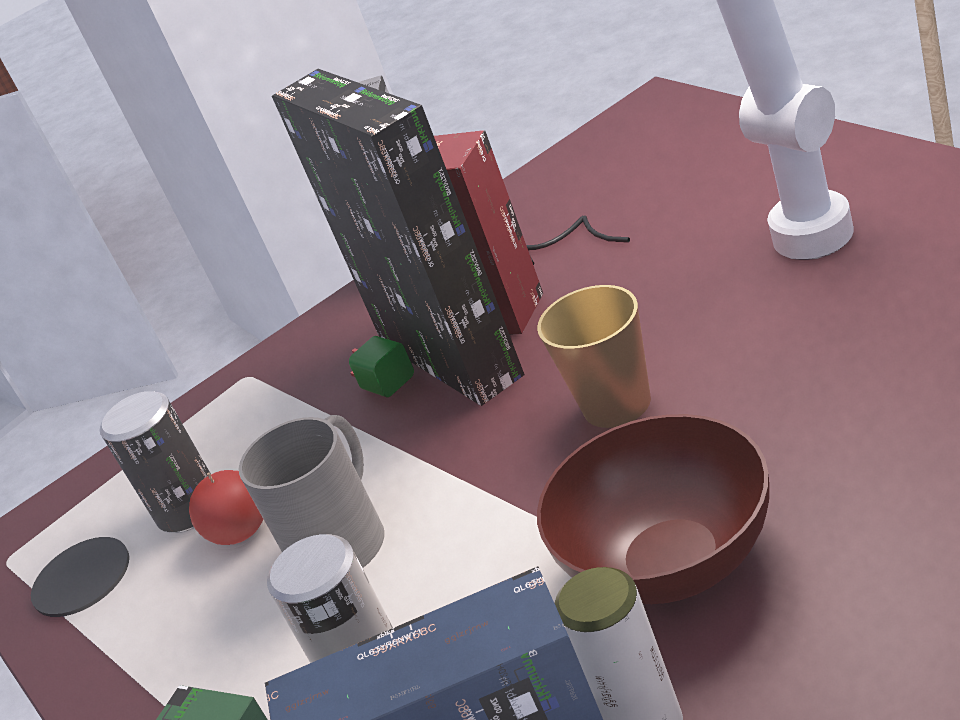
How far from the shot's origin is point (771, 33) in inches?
46.54

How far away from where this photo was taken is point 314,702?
75.1 cm

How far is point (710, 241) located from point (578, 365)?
11.81 inches

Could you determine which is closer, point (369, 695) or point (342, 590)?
point (369, 695)

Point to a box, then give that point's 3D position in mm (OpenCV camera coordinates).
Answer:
(401, 229), at (-67, -112, 1194)

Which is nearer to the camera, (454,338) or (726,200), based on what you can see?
(454,338)

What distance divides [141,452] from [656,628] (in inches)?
19.21

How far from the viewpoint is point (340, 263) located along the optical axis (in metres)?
2.492

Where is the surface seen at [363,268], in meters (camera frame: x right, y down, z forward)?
(-0.112, -0.088, 1.338)

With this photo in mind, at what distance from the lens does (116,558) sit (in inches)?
50.15

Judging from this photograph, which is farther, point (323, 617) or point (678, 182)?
point (678, 182)

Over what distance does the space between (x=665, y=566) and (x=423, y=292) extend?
346mm

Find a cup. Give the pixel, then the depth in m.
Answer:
(603, 364), 1.154 m

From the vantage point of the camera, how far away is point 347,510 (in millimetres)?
1134

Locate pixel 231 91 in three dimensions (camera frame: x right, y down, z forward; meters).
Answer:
(-0.404, -0.437, 2.266)

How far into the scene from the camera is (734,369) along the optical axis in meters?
1.215

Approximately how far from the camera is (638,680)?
2.878 ft

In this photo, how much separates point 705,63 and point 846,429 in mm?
2184

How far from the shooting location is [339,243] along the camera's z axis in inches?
53.28
